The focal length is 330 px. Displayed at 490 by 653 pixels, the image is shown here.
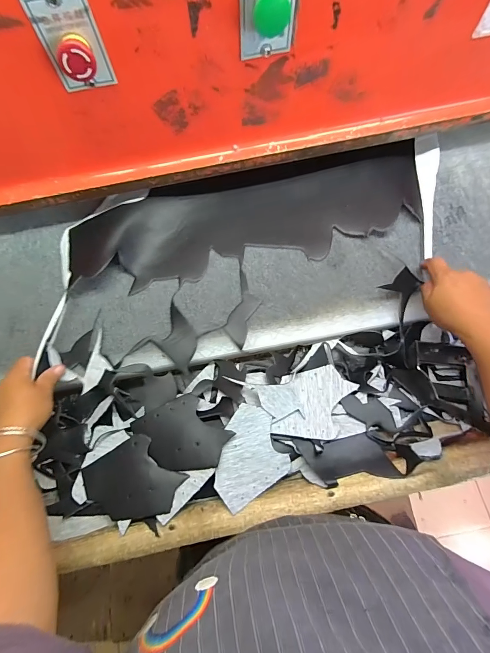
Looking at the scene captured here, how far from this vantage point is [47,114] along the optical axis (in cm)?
41.8

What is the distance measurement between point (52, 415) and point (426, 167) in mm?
731

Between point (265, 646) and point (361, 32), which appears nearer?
point (265, 646)

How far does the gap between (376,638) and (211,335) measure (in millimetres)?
376

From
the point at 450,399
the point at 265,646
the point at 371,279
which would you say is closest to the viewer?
the point at 265,646

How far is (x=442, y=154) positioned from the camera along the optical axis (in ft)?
1.972

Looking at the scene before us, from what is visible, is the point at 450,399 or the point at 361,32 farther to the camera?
the point at 450,399

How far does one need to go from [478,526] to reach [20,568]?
1.521m

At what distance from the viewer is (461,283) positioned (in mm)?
432

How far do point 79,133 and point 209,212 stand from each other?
207 mm

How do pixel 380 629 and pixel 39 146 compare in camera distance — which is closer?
pixel 380 629

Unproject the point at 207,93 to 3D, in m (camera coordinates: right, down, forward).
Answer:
(-0.050, -0.304, 0.437)

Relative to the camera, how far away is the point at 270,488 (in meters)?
0.431

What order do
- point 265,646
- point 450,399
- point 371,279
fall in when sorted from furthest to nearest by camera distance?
point 371,279, point 450,399, point 265,646

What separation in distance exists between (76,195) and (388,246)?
1.643 ft

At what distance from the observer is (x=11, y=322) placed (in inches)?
20.02

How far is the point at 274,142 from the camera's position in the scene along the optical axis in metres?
0.524

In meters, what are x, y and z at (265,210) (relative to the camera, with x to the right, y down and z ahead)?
(0.032, -0.190, 0.547)

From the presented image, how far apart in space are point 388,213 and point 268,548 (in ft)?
1.657

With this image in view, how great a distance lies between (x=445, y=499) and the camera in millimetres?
1297

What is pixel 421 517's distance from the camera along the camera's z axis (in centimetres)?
131.7

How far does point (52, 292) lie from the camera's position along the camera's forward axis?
0.522 m

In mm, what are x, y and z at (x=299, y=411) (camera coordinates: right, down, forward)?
(75, 119, 462)
